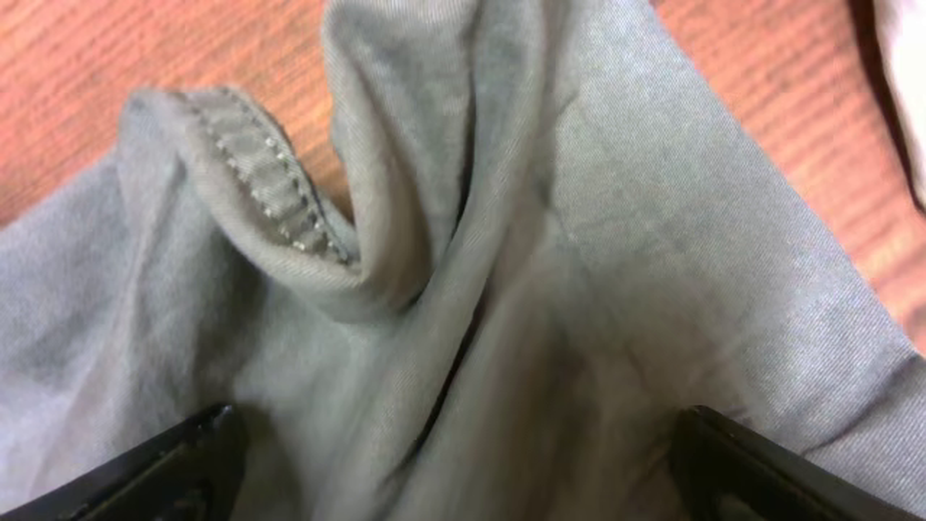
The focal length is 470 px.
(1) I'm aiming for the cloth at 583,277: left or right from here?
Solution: right
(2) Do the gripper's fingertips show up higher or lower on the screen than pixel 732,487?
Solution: higher
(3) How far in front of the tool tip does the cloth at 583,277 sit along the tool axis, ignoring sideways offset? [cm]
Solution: 2.2
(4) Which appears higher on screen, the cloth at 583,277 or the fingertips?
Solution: the cloth at 583,277
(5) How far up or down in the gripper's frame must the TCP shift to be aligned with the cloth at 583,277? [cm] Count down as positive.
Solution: -2.4
